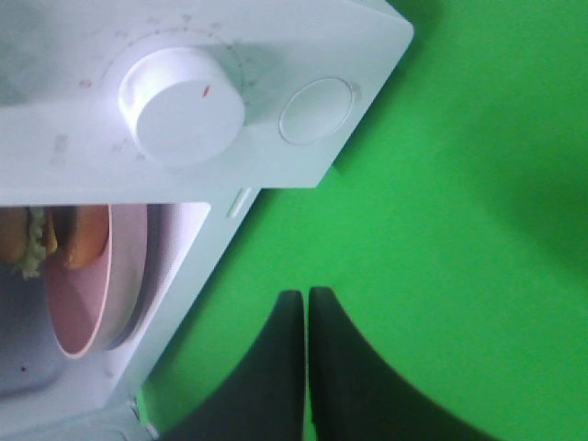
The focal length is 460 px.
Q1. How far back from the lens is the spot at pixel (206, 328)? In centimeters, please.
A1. 34.7 centimeters

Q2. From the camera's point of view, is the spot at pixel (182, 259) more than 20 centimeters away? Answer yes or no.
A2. yes

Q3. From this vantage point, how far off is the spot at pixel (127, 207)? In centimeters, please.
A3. 28.6 centimeters

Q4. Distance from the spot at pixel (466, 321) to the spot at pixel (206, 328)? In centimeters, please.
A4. 21.7 centimeters

